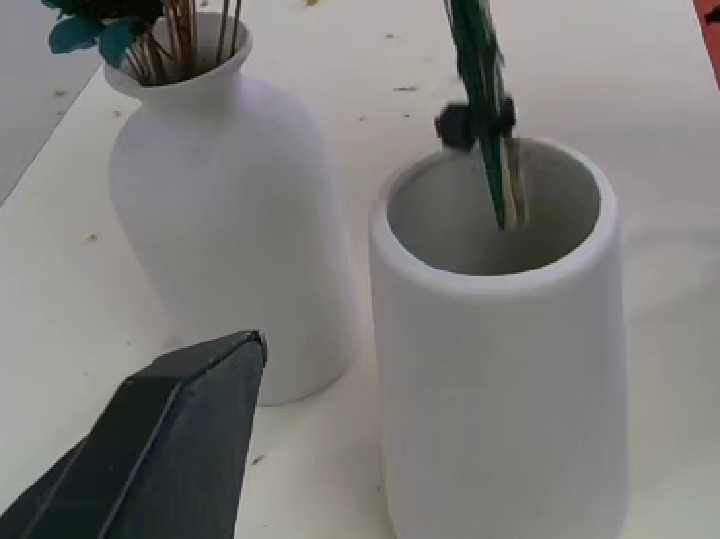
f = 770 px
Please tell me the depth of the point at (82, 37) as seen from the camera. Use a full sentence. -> From the look of it, the point at (82, 37) is 206 millimetres from the camera.
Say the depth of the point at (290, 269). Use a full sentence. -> From the lens, the point at (290, 269) is about 257 millimetres away.
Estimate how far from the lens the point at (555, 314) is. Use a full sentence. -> The estimated depth of the point at (555, 314) from the camera is 156 millimetres.
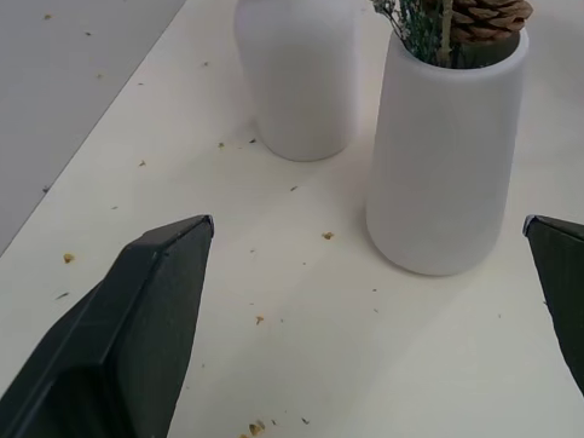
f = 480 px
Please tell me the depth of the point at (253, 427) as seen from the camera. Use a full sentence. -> From the look of it, the point at (253, 427) is 231 millimetres from the camera.
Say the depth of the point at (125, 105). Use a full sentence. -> From the lens, the point at (125, 105) is about 385 millimetres away.
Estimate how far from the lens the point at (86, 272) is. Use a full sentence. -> The estimated depth of the point at (86, 272) from the camera is 296 millimetres.
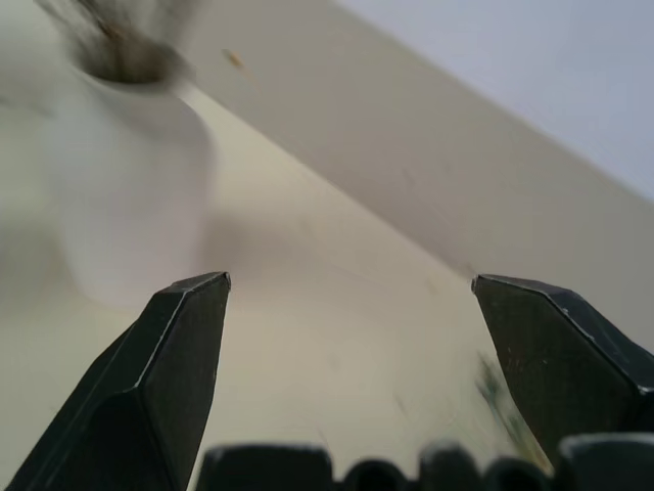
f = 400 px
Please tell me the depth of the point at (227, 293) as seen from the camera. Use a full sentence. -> From the look of it, the point at (227, 293) is 106 millimetres from the camera.
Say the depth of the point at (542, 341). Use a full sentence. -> From the lens, the point at (542, 341) is about 75 millimetres away.
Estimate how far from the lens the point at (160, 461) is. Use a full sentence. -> The estimated depth of the point at (160, 461) from the camera is 62 millimetres.
